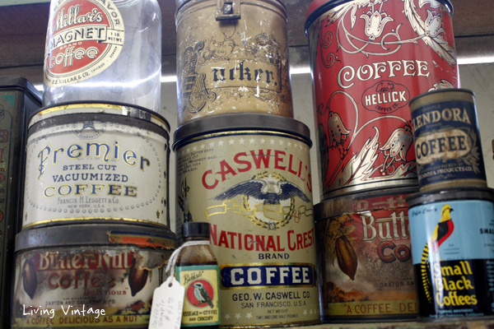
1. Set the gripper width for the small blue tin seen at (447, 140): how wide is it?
55 mm
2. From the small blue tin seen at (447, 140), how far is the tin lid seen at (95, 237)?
308 mm
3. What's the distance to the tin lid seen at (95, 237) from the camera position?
664 mm
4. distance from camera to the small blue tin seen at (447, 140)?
660 mm
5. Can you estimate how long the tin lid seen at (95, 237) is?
136 mm
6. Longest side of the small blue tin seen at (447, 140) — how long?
83 mm
